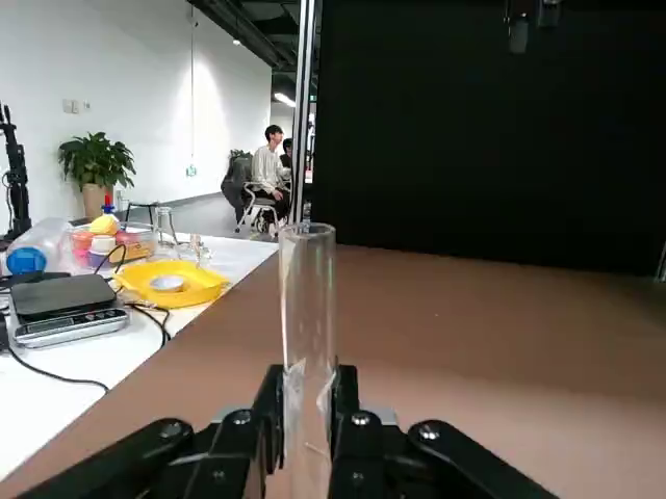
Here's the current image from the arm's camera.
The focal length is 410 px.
Estimate the distance between the camera and point (61, 345).
Its depth is about 58.2 cm.

Is point (618, 21) more distant from the camera than 40 cm? (yes/no)
Yes.

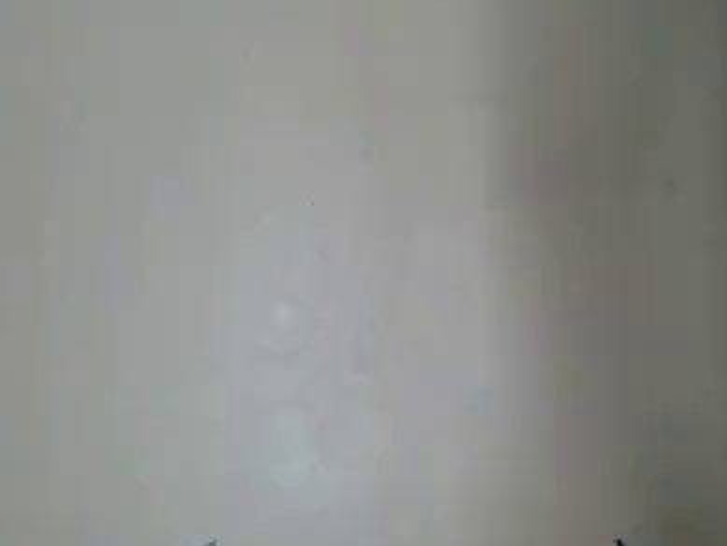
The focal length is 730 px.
Estimate the distance between the camera and point (460, 320).
Its depth is about 49.8 cm.

Is point (544, 272) more distant from the camera than 33 cm? (yes/no)
Yes.

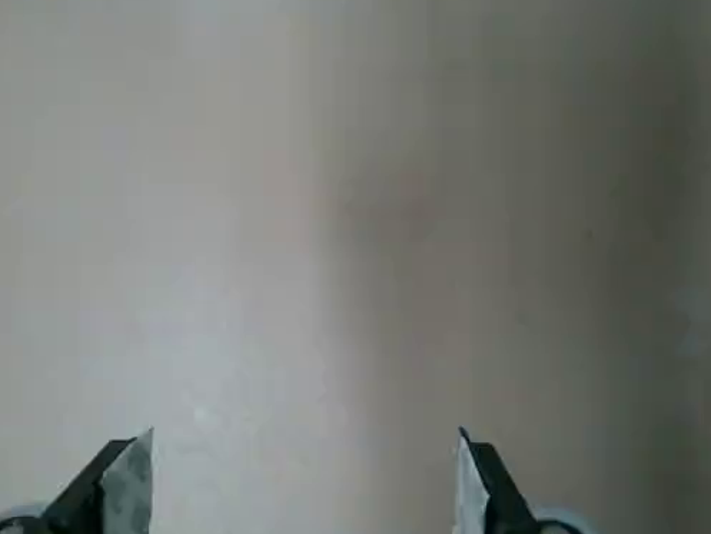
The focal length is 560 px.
Estimate the distance between the camera and point (103, 130).
Its depth is about 43.5 cm.

Is point (183, 418) more distant from the camera than 20 cm? (yes/no)
Yes.

